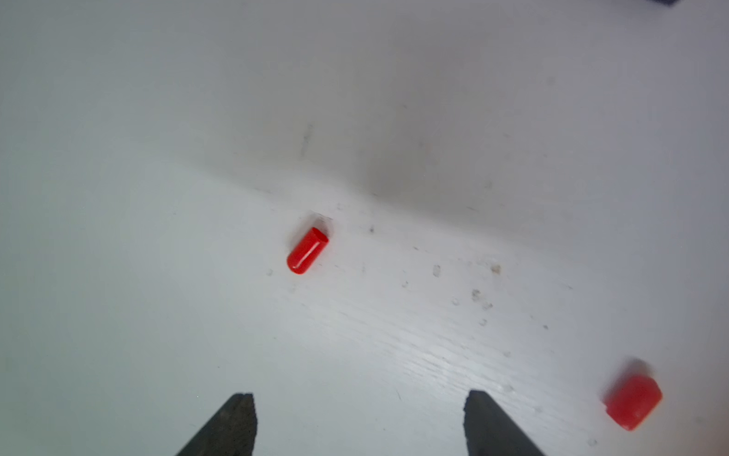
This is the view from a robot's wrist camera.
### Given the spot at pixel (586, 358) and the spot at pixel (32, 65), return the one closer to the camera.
the spot at pixel (586, 358)

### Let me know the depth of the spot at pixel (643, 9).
12.2 centimetres

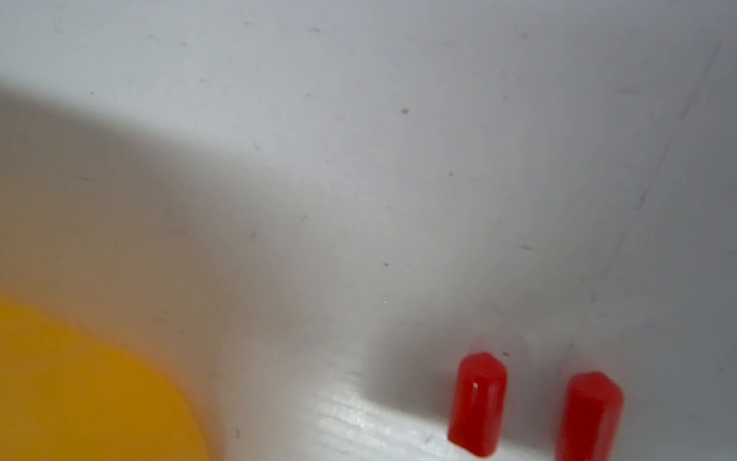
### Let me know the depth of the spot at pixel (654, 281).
9.8 centimetres

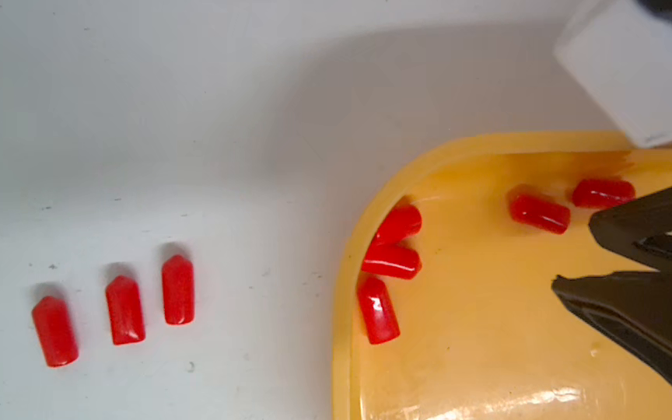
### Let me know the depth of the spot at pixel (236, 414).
21.0 centimetres

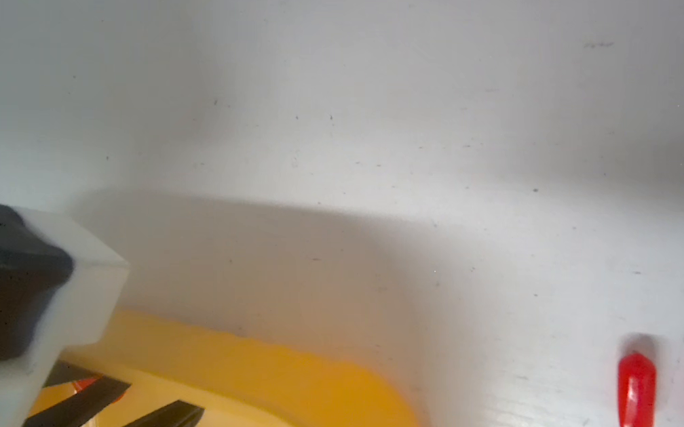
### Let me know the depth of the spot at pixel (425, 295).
17.8 centimetres

